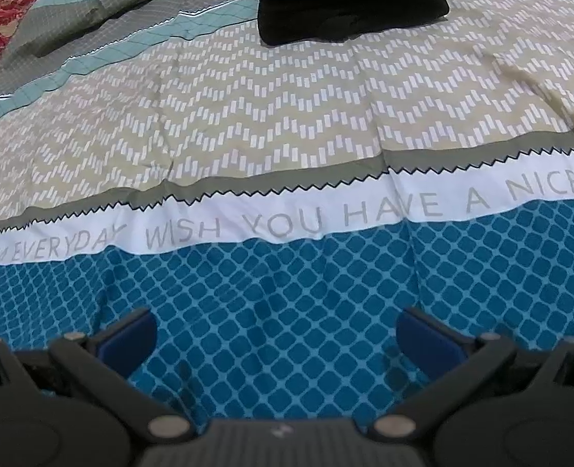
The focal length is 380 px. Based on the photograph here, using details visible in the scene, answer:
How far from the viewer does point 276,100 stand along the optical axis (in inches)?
12.31

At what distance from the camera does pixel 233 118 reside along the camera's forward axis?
0.308 metres

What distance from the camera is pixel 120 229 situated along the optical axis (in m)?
0.261

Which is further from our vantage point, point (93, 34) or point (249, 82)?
point (93, 34)

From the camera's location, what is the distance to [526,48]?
26.3cm

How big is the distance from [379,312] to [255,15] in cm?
40.0

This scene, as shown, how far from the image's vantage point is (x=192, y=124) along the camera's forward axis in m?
0.315

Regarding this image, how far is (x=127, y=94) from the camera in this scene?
1.231 feet

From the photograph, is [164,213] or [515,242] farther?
[164,213]

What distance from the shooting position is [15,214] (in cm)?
31.3

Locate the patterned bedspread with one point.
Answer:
(272, 116)

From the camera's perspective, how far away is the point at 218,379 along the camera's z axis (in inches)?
7.20

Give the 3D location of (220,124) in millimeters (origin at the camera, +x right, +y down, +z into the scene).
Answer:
(-56, -91, 306)

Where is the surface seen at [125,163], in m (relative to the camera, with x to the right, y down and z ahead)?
(-0.139, -0.059, 0.301)

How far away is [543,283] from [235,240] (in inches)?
7.17

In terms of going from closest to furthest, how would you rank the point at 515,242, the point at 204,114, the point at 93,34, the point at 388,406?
the point at 388,406, the point at 515,242, the point at 204,114, the point at 93,34

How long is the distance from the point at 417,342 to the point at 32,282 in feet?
0.929

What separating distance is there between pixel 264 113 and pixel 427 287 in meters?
0.199
